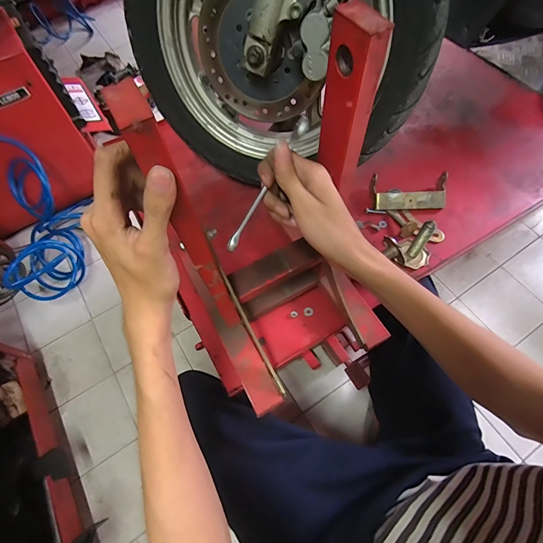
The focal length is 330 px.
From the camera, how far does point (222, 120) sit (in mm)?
568

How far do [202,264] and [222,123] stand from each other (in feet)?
1.177

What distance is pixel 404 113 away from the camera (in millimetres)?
473

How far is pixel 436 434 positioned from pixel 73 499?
855mm

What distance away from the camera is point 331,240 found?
0.914ft

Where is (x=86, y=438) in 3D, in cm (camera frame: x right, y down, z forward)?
(-52.1, 47.1, 91.7)

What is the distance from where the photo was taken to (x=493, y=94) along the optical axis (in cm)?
73.1

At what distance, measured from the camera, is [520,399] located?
31.5cm

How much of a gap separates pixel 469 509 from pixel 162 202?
0.459 meters

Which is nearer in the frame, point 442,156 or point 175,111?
point 175,111

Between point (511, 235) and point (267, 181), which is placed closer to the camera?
point (267, 181)

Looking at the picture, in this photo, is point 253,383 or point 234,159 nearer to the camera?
point 253,383

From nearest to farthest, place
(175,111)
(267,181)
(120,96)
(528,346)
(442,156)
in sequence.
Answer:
(120,96)
(267,181)
(175,111)
(442,156)
(528,346)

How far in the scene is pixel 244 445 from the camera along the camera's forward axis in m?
0.490

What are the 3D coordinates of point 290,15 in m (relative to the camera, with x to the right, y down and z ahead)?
(0.022, -0.294, 0.375)

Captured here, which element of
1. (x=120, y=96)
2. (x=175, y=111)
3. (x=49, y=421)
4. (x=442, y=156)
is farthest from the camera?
(x=49, y=421)

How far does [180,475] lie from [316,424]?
2.347 feet

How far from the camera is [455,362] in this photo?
329 mm

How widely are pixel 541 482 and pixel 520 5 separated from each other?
612 mm

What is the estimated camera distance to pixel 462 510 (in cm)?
37.3

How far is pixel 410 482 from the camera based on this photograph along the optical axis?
47.6 centimetres

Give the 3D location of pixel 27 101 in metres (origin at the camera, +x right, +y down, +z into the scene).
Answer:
(-0.709, -0.495, 0.946)

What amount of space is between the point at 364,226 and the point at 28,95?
1.030 metres
